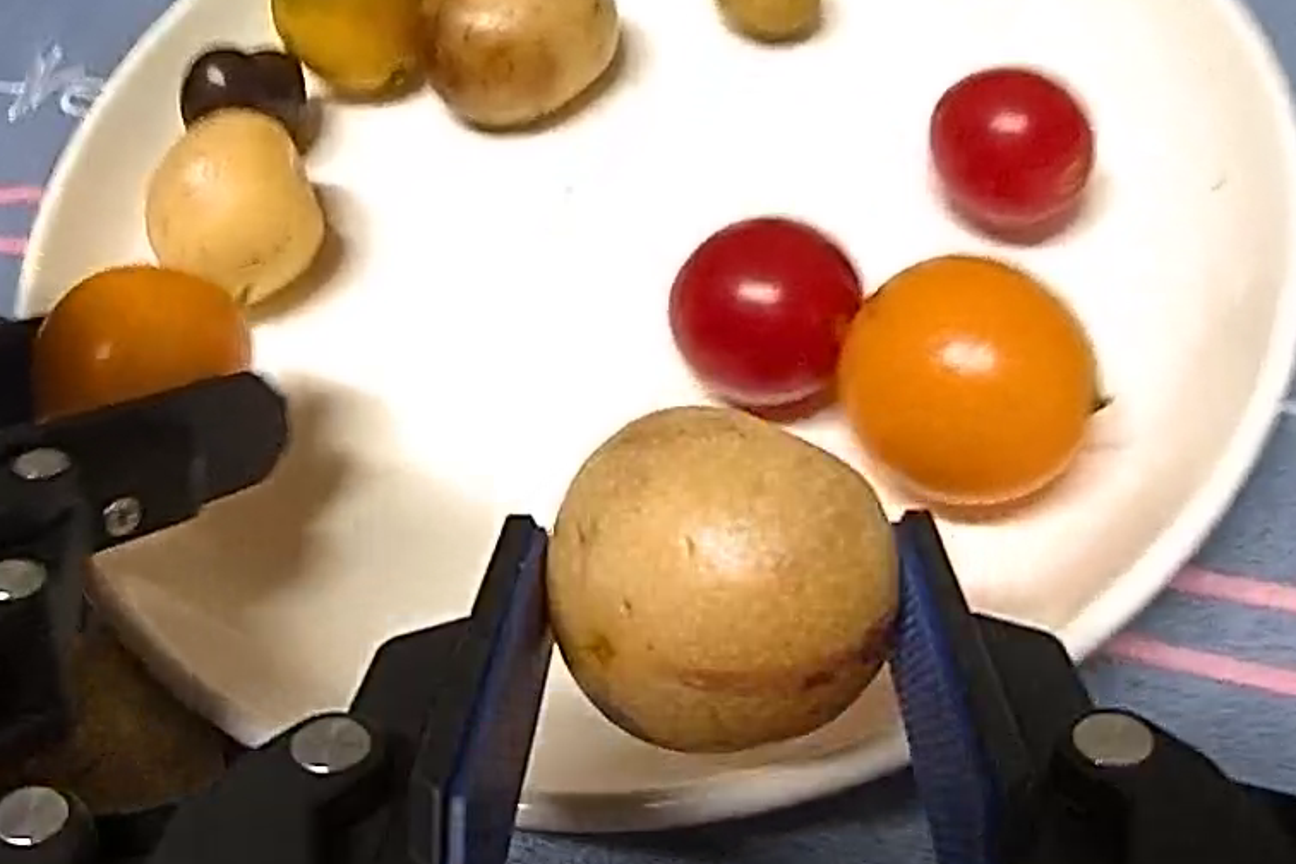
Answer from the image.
The width of the red tomato seen at [1012, 144] is 3.0 cm.
The estimated depth of the white plate from the camera is 20.0 cm.
To grasp the pale round fruit seen at [726, 585], the gripper must open about 3.7 cm.
The 3D distance between the pale round fruit seen at [726, 585] and the red tomato seen at [1012, 144] comes to 11.0 cm.
